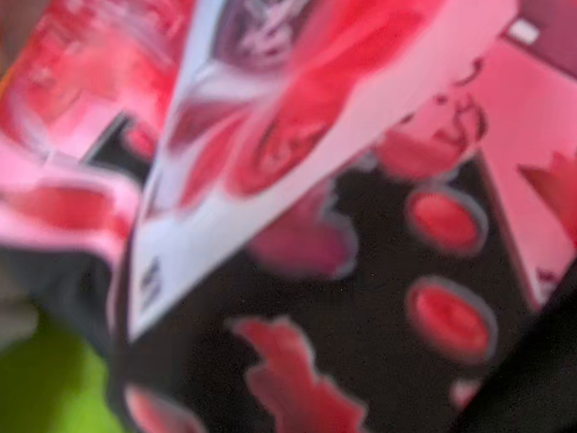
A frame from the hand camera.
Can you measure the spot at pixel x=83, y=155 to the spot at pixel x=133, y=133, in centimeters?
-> 1.1 centimeters.
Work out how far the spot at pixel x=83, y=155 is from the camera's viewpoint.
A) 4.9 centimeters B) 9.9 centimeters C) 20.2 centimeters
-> B)
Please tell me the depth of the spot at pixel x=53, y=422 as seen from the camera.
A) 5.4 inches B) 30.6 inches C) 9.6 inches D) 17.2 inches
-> A)
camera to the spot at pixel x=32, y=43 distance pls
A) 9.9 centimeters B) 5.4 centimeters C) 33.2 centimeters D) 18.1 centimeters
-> A)
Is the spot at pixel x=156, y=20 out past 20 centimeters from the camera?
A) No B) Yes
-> A)
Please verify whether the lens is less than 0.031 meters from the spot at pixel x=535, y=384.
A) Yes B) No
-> B)
